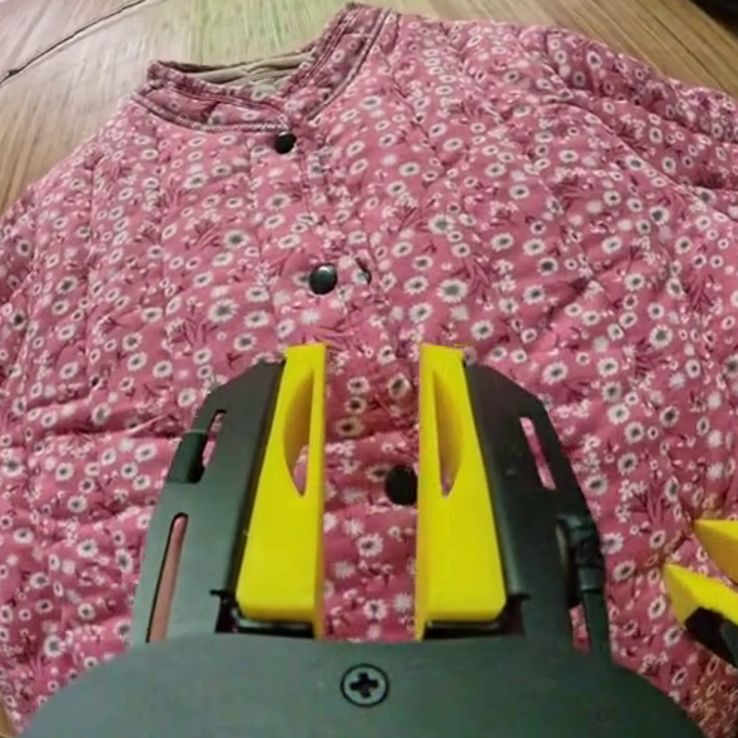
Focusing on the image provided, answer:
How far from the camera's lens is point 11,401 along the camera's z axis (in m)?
0.214

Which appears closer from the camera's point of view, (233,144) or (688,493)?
(688,493)

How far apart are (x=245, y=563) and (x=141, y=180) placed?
277 millimetres

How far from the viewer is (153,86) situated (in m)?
0.264

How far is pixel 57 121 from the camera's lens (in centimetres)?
33.9

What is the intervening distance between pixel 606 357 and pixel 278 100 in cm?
26.9

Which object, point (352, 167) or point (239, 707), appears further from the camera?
point (352, 167)

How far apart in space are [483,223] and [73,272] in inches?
10.25

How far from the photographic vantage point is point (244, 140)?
10.14 inches

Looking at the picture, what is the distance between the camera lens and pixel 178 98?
0.864 ft

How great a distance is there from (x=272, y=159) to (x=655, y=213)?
0.248 meters

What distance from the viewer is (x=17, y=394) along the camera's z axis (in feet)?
0.705

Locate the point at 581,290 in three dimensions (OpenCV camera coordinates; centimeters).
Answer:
(11.3, -4.1, 20.6)

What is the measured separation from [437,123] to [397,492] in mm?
224

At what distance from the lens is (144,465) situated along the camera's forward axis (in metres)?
0.195

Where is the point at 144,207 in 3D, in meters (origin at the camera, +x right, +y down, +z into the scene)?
(-0.147, -0.106, 0.241)

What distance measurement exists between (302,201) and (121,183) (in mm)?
136

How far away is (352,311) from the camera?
0.213 metres

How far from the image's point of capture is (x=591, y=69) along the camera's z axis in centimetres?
23.8

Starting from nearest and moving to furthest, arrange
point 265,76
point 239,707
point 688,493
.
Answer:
1. point 239,707
2. point 688,493
3. point 265,76

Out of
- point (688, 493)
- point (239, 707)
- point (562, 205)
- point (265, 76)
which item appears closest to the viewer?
point (239, 707)

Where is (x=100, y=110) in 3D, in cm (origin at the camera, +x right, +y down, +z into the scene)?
(-27.6, -26.5, 33.0)

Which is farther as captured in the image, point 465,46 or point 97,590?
point 465,46
